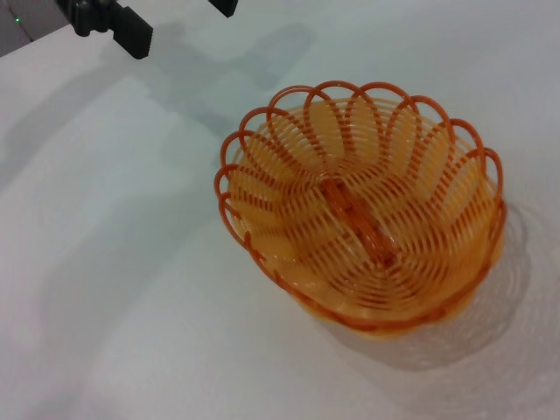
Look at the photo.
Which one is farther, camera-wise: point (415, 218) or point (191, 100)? Point (191, 100)
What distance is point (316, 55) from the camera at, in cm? Approx. 48.2 cm
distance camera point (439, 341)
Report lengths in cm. Approx. 27.3 cm
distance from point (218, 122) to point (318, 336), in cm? Approx. 22.5 cm
